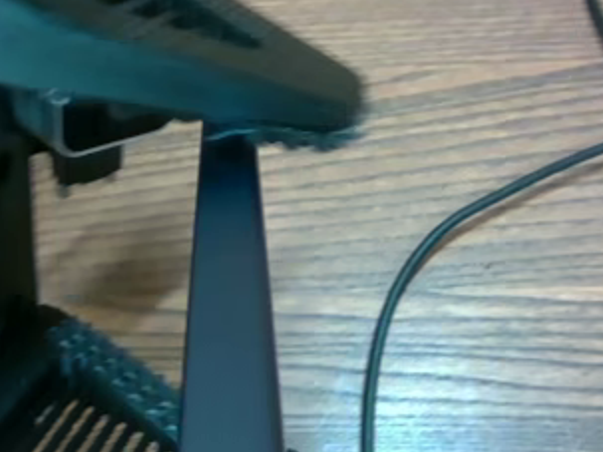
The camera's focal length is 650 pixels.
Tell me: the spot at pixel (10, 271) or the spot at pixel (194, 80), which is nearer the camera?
The spot at pixel (194, 80), it seems.
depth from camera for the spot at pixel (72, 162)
That's 176 millimetres.
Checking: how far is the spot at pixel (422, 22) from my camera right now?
The depth is 348 millimetres.
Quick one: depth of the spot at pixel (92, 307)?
Looks like 266 millimetres.
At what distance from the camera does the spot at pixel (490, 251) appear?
Depth: 277 millimetres.
